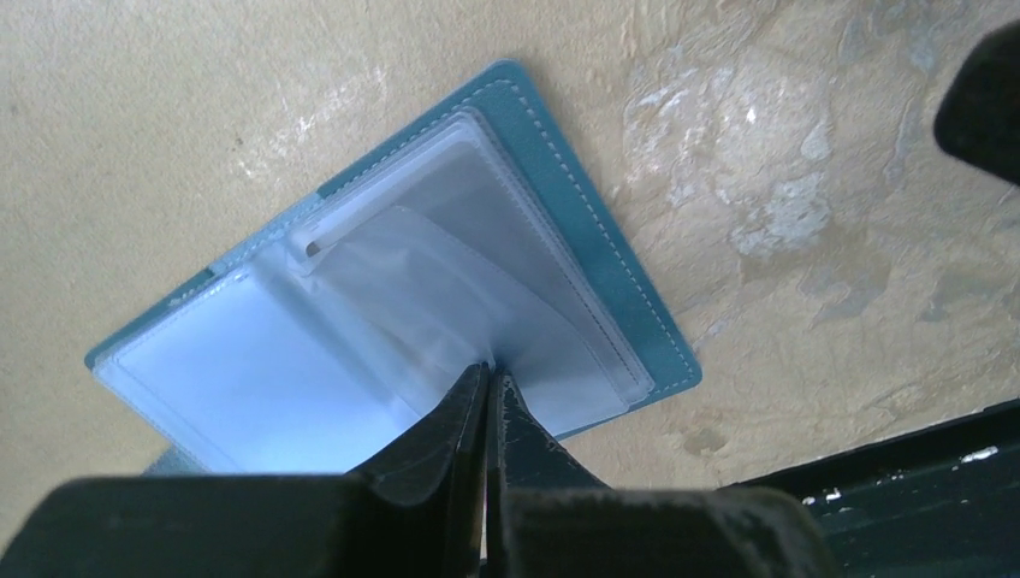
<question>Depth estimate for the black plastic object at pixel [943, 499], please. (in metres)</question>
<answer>0.168 m</answer>
